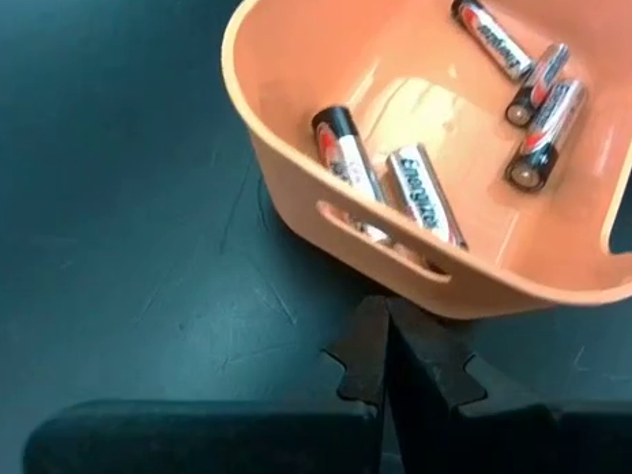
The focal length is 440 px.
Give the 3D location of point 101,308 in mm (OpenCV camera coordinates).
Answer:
(-67, 22, 141)

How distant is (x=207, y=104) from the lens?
0.588 ft

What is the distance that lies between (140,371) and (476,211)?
5.02 inches

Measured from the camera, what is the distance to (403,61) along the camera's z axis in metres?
0.193

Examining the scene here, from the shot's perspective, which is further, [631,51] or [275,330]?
[631,51]

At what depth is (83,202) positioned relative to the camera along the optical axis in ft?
0.509

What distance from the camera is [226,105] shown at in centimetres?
18.0

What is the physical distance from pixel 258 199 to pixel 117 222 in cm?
4.8

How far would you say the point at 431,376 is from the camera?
6.6 centimetres

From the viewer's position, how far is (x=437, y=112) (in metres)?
0.184

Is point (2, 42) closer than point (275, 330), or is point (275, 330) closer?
point (275, 330)

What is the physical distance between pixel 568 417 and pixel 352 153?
0.418 feet

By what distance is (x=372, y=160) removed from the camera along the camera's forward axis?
0.167 meters

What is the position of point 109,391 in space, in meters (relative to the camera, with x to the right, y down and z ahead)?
(-0.060, 0.045, 0.131)

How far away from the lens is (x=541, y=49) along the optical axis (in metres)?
0.207

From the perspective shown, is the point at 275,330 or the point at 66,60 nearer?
the point at 275,330

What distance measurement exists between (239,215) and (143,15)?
0.348ft

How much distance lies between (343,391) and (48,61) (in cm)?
18.4

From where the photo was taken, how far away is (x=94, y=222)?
15.3cm

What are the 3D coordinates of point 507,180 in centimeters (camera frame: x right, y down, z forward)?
(7.6, -2.3, 17.1)

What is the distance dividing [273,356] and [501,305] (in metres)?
0.072
